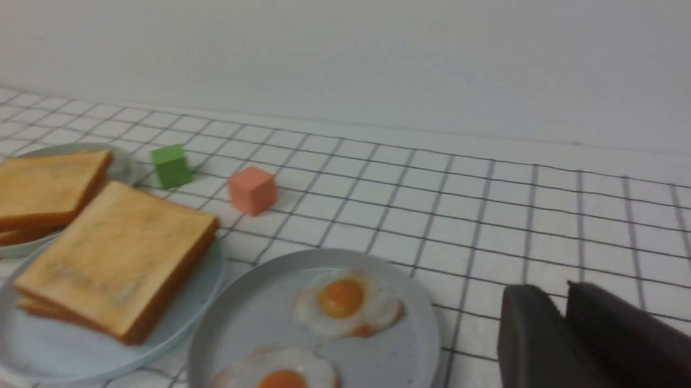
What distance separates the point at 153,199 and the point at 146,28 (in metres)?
0.33

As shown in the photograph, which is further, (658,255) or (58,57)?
(58,57)

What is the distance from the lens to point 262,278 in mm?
427

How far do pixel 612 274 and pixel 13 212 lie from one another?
54.9cm

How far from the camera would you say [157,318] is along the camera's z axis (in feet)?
1.31

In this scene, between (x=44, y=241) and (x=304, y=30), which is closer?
(x=44, y=241)

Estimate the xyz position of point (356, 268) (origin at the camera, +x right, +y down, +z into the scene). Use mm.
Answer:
(0, 59, 435)

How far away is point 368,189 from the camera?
0.55m

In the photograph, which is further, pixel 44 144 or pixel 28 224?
pixel 44 144

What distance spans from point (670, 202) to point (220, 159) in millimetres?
507

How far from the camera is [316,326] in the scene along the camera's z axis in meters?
0.39

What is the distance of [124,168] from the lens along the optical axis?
58.3 centimetres

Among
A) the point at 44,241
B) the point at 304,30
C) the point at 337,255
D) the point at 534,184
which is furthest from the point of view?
the point at 304,30

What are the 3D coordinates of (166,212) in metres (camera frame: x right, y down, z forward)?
(-0.166, 0.008, 0.431)

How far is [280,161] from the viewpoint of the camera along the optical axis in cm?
60.1

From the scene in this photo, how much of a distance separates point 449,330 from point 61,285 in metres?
0.31

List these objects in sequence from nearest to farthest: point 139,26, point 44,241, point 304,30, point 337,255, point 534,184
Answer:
point 337,255, point 44,241, point 534,184, point 304,30, point 139,26

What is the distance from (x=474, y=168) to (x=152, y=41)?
1.508 ft

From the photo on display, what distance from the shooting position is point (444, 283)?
0.43m

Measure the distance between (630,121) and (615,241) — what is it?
0.585ft

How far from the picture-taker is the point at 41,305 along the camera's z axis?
400 millimetres

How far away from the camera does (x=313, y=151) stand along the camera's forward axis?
0.62 metres

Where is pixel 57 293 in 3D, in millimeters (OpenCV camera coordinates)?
(-233, 71, 384)
